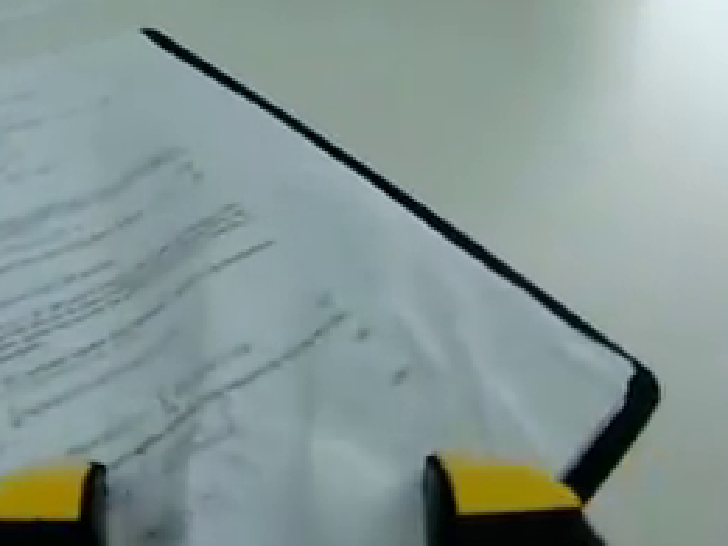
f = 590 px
camera-nearest of point column 37, row 530 and point column 726, row 413	point column 37, row 530
the printed page at pixel column 121, row 281 depth (from camera)	160 millimetres
farther target (point column 65, row 9, point column 726, row 329)	point column 65, row 9
